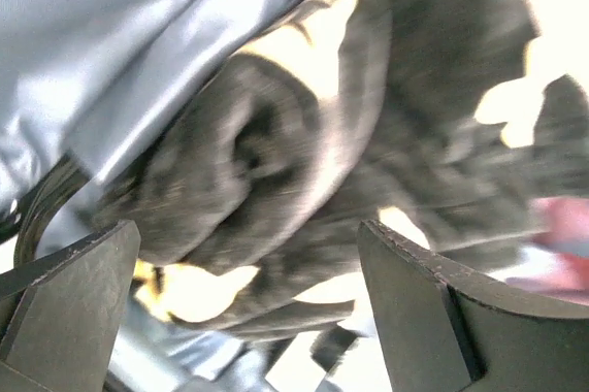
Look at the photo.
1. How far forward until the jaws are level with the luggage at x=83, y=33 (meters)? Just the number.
0.146
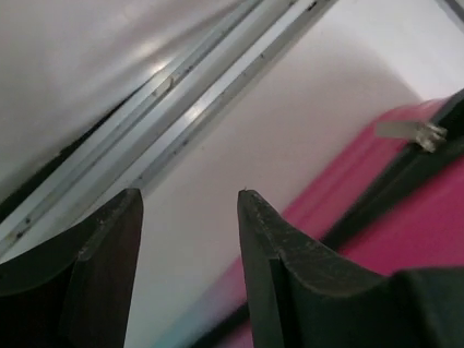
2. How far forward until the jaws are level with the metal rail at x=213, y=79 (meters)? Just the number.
0.159
